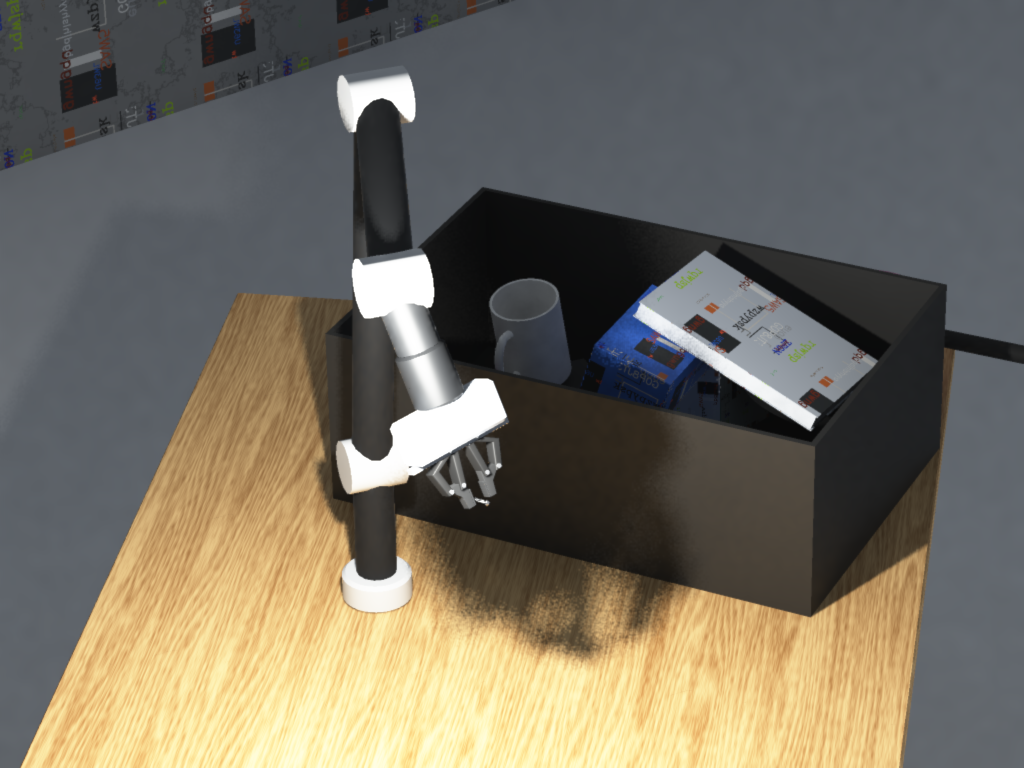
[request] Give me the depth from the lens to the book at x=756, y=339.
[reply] About 444 centimeters
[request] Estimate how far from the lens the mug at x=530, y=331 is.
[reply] About 452 centimeters
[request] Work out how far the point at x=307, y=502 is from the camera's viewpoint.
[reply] About 454 centimeters
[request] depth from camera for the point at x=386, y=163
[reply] About 390 centimeters
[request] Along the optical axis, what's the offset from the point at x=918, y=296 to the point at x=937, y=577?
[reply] About 146 centimeters
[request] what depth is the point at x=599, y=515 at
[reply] About 438 centimeters
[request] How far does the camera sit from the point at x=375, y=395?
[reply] About 419 centimeters
